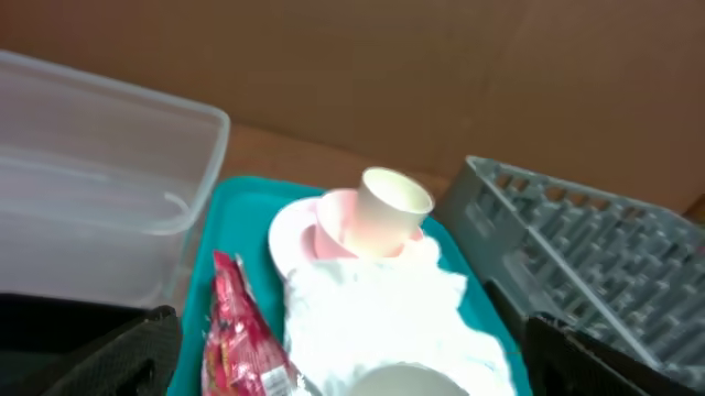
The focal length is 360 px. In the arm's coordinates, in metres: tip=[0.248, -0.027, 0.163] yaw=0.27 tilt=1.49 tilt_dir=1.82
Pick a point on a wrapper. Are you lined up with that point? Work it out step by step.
Wrapper: pixel (239, 329)
Where the gripper would land, going straight down: below the image
Error right in the image ≈ -0.029 m
Error up in the image ≈ 0.106 m
Image right, in the arm's axes = (cos(yaw), sin(yaw)) = (cos(0.27), sin(0.27)) = (0.964, 0.267)
Image up, in the arm's axes = (-sin(yaw), cos(yaw)) = (-0.267, 0.964)
Move = error right × image right + error up × image up = -0.029 × (0.964, 0.267) + 0.106 × (-0.267, 0.964) = (-0.056, 0.094) m
New position = tip + move = (0.248, -0.027) + (-0.056, 0.094) = (0.192, 0.067) m
Length of the move = √((-0.056)² + 0.094²) = 0.109 m
Lined up (within 0.02 m)? 0.109 ≥ 0.02, so no
